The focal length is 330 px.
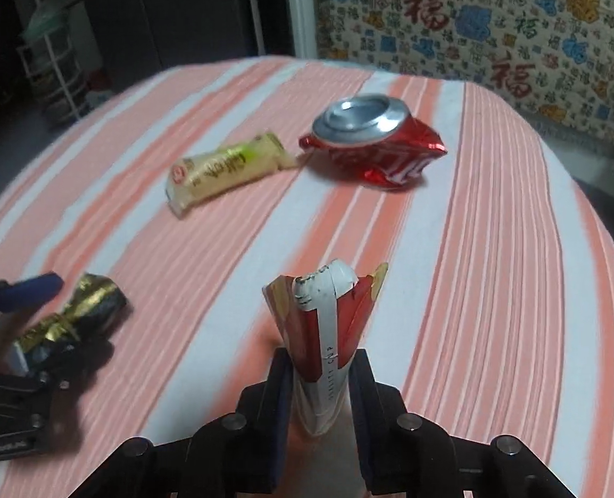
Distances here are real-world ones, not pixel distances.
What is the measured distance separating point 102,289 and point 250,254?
0.293 feet

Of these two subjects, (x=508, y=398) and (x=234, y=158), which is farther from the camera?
(x=234, y=158)

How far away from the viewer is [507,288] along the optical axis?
161 mm

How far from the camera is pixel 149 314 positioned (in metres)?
0.170

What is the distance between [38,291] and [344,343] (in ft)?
0.709

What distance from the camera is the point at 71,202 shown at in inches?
10.05

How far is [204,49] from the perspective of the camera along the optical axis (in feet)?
3.014

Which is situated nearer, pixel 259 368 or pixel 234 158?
pixel 259 368

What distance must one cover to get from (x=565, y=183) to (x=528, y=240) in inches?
3.89

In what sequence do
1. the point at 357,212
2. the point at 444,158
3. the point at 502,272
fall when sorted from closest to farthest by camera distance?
the point at 502,272
the point at 357,212
the point at 444,158

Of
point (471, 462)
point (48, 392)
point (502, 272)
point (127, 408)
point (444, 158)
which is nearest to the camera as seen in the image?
point (471, 462)

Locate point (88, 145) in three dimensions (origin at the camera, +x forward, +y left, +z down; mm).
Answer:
(320, 266, -132)

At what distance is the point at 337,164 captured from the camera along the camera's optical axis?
0.749 ft

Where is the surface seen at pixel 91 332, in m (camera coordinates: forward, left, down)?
(0.147, 0.119, 0.043)

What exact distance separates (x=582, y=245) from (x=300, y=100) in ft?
0.927

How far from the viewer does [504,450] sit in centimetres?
5.7

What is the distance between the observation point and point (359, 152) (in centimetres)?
20.1

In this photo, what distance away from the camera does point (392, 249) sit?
0.183 meters

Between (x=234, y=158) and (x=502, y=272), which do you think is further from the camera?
(x=234, y=158)

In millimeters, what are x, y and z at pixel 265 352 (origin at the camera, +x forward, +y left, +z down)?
(151, 20, 50)

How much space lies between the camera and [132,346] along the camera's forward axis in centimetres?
15.8

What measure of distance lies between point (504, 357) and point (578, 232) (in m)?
0.129

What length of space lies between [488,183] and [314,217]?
0.134 m
